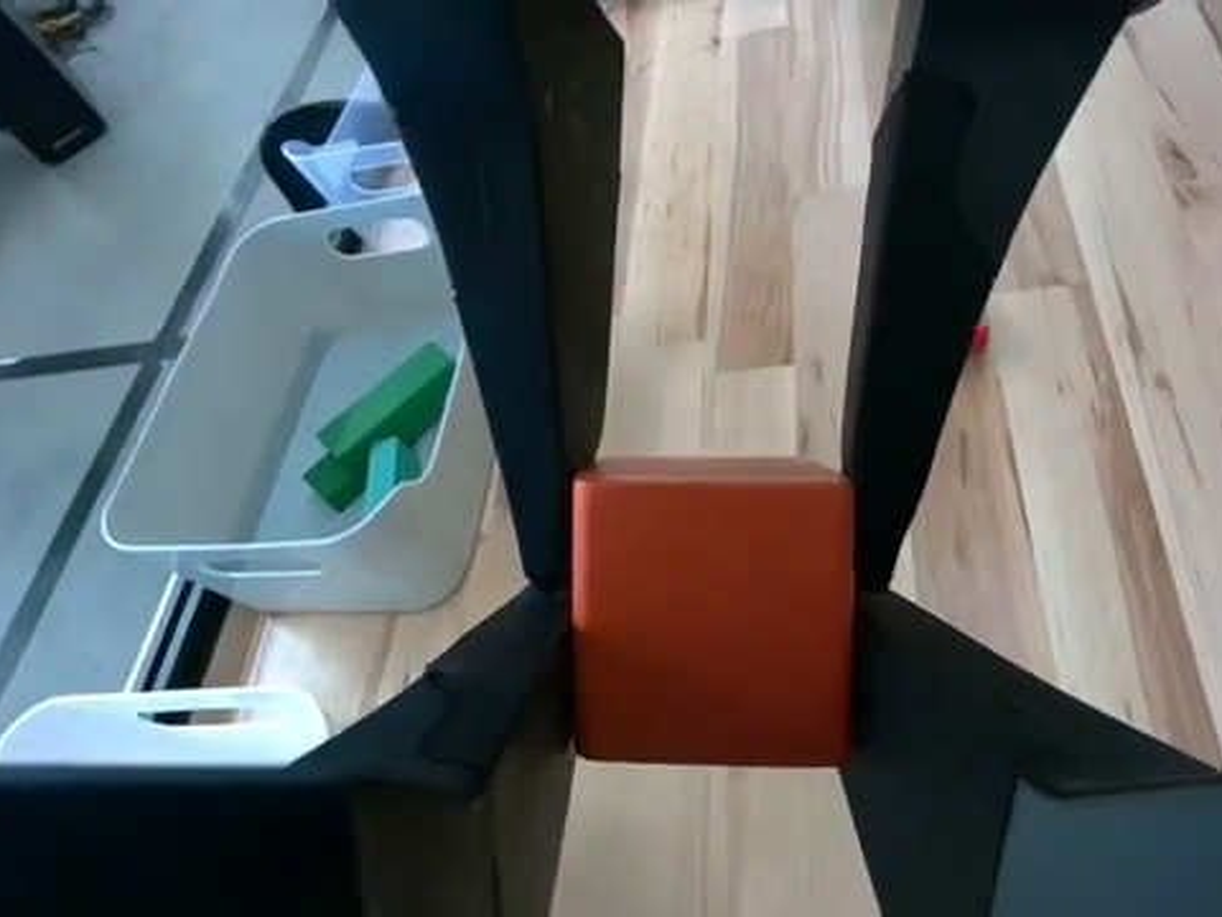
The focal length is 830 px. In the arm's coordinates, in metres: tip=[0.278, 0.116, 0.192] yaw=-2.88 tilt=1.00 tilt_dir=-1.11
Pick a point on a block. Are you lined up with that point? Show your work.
Block: at (709, 612)
Going straight down, the gripper lands at: (707, 610)
Gap right in the picture ≈ 0.004 m
Gap up in the picture ≈ -0.009 m
Picture right, in the arm's axes = (cos(yaw), sin(yaw)) = (cos(-2.88), sin(-2.88)) = (-0.966, -0.259)
Picture up, in the arm's axes = (-sin(yaw), cos(yaw)) = (0.259, -0.966)
Move = gap right × picture right + gap up × picture up = 0.004 × (-0.966, -0.259) + (-0.009) × (0.259, -0.966) = (-0.006, 0.008) m
Goal = tip + move = (0.278, 0.116) + (-0.006, 0.008) = (0.272, 0.124) m
Length of the move = √((-0.006)² + 0.008²) = 0.010 m
Lined up (within 0.02 m)? 0.010 < 0.02, so yes
